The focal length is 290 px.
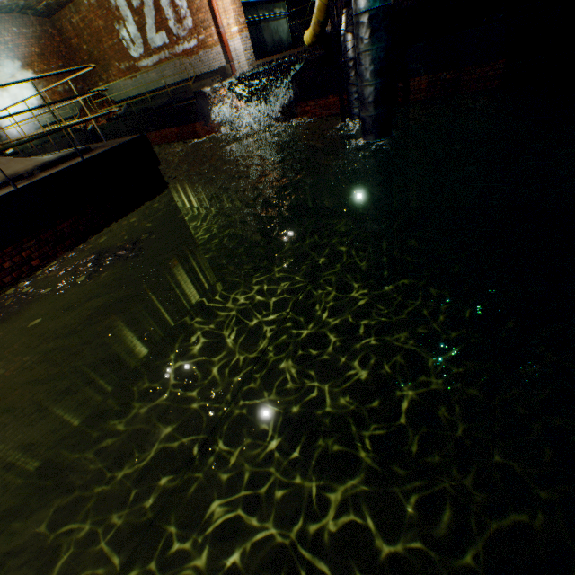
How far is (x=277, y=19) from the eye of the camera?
43.8ft

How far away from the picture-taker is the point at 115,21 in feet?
40.9

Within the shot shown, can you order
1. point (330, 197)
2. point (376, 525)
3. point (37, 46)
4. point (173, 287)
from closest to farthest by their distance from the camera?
point (376, 525) → point (173, 287) → point (330, 197) → point (37, 46)

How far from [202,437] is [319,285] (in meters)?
5.24

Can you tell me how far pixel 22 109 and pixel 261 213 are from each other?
12.6m

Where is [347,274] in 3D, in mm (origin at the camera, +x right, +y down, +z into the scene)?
(1906, -416, 9172)

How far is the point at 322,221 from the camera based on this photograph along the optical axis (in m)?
10.9

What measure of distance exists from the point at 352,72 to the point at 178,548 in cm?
1046

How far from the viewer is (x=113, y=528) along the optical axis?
5180 millimetres

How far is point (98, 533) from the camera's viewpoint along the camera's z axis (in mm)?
5156

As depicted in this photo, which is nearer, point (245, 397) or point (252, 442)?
point (252, 442)

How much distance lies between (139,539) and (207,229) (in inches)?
440

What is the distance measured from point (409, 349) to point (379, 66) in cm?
579

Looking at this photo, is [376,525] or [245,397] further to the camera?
[245,397]

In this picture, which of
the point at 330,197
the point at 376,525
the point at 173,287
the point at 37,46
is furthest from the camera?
the point at 37,46

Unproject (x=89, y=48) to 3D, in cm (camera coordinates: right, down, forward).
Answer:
(-968, -1165, 1405)

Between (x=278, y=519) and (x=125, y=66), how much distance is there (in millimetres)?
18632

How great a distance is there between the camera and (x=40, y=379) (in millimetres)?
5441

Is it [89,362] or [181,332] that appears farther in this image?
[181,332]

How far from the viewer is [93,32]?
43.8 ft

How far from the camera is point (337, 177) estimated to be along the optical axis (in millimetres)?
10023

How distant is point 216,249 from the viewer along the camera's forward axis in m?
12.4

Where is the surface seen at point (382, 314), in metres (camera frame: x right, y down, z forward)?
(2.58, 0.74, 7.81)
